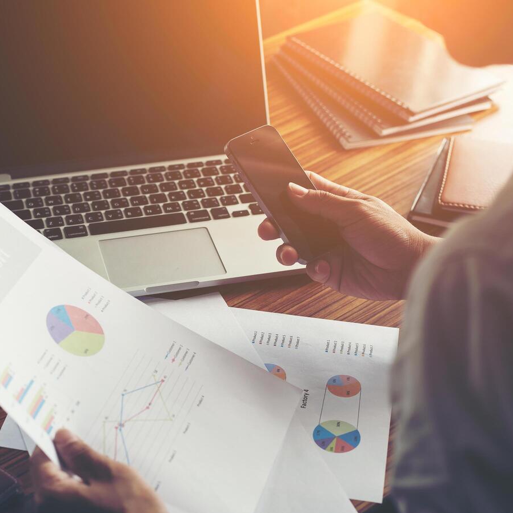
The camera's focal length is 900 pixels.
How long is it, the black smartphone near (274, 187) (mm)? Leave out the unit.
128

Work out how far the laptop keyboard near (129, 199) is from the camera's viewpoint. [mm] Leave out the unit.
871

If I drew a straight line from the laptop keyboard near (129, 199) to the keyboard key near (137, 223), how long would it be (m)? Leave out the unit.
0.037

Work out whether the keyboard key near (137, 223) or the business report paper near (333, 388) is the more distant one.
keyboard key

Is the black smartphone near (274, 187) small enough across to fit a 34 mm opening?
no

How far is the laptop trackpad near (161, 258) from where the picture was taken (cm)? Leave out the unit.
81.5

